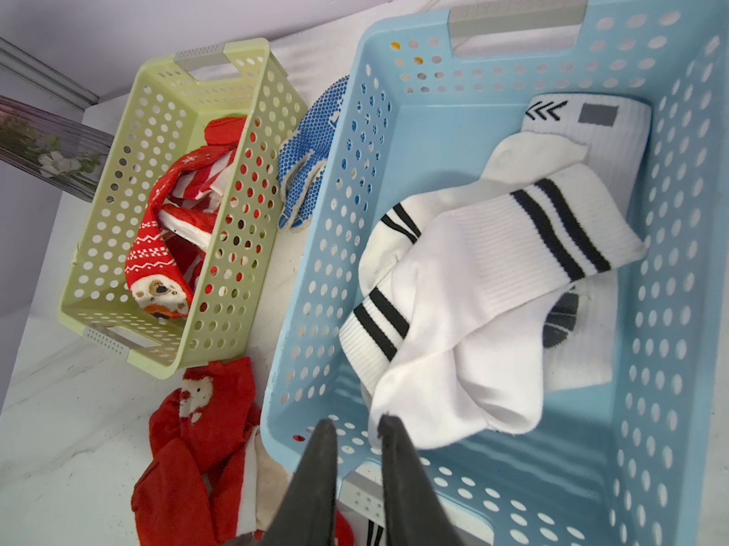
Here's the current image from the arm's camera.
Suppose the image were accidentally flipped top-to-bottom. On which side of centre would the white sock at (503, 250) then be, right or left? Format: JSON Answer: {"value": "right"}
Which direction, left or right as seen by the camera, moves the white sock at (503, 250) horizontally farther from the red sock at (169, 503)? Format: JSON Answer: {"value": "right"}
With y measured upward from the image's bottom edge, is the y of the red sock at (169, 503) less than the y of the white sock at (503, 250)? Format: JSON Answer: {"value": "yes"}
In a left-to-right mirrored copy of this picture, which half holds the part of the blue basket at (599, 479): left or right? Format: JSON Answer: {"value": "left"}
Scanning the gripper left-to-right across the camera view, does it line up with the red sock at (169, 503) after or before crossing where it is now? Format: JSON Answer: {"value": "before"}
